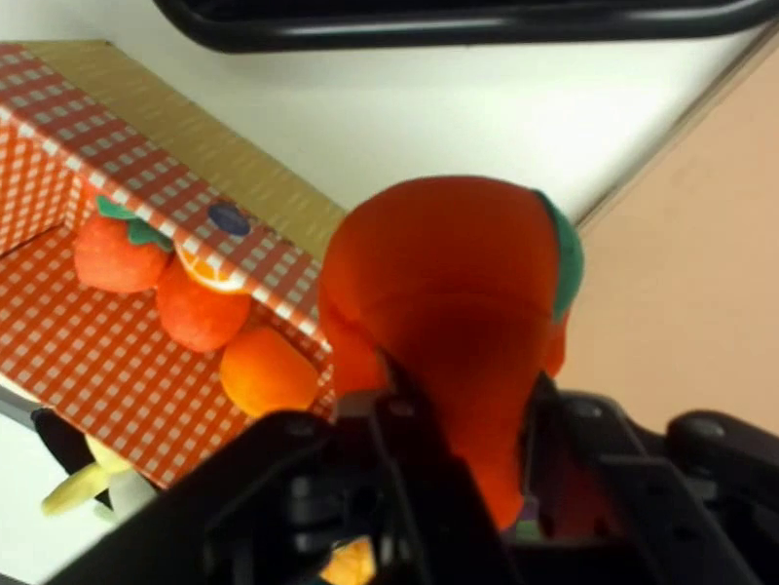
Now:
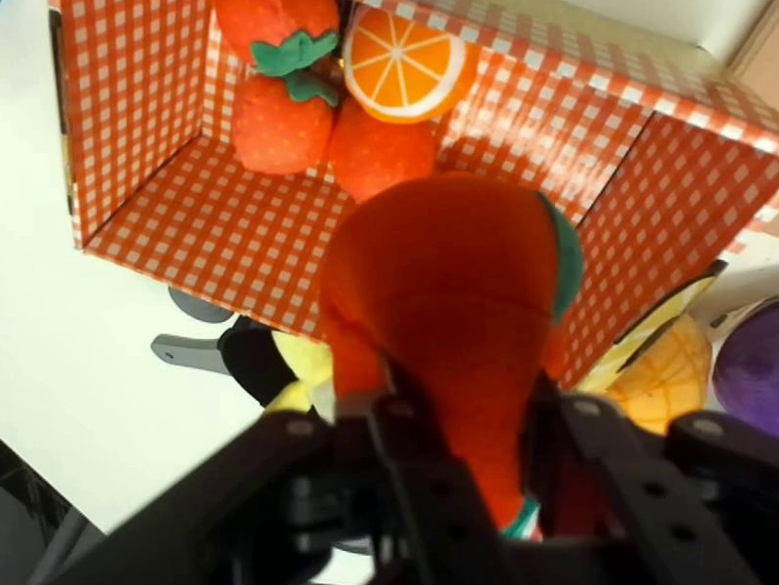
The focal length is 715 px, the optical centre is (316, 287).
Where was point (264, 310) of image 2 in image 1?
[67, 408]
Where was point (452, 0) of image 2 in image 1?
[242, 237]
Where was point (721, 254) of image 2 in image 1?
hidden
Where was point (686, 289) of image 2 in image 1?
hidden
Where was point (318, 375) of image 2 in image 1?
[115, 466]
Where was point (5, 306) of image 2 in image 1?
out of view
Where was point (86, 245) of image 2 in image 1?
out of view
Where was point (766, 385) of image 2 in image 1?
hidden
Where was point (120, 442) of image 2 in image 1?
out of view
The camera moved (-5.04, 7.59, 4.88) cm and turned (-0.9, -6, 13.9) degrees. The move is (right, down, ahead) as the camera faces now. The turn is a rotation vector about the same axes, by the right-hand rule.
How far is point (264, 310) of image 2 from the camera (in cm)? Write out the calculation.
Match in image 1: (67, 408)
Lens distortion: small
Corrected for the turn = (67, 408) rotated by (0.9, 6, -13.9) degrees = (182, 439)
Parallax in y = 439 - 310 = 129 px
Pixels from centre = 439 - 287 = 152 px
Depth = (focal length × move down - pixels from centre × move ahead) / parallax = (715 × 7.59 - 152 × 4.88) / 129 = (5426.85 - 741.76) / 129 = 4685.09 / 129 = 36.3 cm
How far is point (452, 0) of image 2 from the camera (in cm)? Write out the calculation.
Match in image 1: (242, 237)
Lens distortion: small
Corrected for the turn = (242, 237) rotated by (0.9, 6, -13.9) degrees = (305, 236)
Parallax in y = 236 - 0 = 236 px
Pixels from centre = 236 - 287 = -51 px
Depth = (focal length × move down - pixels from centre × move ahead) / parallax = (715 × 7.59 - (-51) × 4.88) / 236 = (5426.85 - (-248.88)) / 236 = 5675.73 / 236 = 24.0 cm
